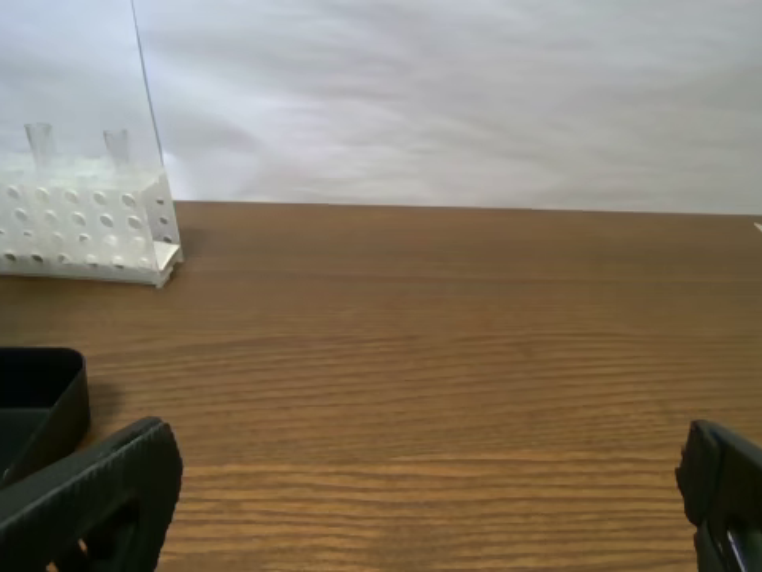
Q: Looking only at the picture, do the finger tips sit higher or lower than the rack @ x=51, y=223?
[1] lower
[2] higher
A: 1
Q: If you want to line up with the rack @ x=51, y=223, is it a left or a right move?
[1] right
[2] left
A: 2
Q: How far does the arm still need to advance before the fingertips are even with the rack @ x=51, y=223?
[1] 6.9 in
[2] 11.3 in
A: 2
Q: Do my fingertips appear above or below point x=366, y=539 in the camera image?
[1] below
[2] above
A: 2
